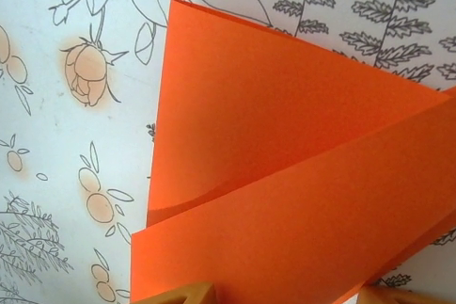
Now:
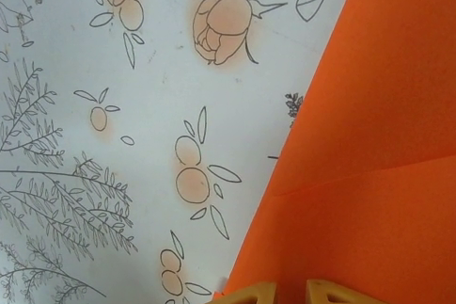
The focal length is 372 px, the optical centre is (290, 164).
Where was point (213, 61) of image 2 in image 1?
[88, 103]
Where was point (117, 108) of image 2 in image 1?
[27, 150]
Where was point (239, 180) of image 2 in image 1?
[132, 199]
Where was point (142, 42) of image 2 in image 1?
[31, 92]
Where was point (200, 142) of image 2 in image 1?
[96, 171]
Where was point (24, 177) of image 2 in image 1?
out of view
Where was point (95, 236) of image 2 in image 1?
[38, 262]
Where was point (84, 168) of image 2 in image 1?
[14, 204]
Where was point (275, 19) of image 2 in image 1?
[123, 65]
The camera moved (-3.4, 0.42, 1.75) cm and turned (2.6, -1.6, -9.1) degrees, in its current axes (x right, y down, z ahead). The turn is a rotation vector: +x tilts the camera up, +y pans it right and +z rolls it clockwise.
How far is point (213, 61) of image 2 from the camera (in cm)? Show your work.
Same point in image 1: (88, 103)
Lens distortion: small
Without the rotation = (88, 103) rotated by (-2.6, 1.6, 9.1) degrees = (113, 91)
Shift in x = 113 - 213 = -100 px
Pixels from centre = 113 - 290 = -177 px
Depth = (focal length * move right - pixels from centre * move ahead) / shift = (372 * (-3.4) - (-177) * 1.75) / (-100) = (-1264.8 - (-309.75)) / (-100) = -955.05 / (-100) = 9.6 cm
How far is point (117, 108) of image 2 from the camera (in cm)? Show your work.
Same point in image 1: (27, 150)
Lens distortion: small
Without the rotation = (27, 150) rotated by (-2.6, 1.6, 9.1) degrees = (47, 127)
Shift in x = 47 - 117 = -70 px
Pixels from centre = 47 - 290 = -243 px
Depth = (focal length * move right - pixels from centre * move ahead) / shift = (372 * (-3.4) - (-243) * 1.75) / (-70) = (-1264.8 - (-425.25)) / (-70) = -839.55 / (-70) = 12.0 cm
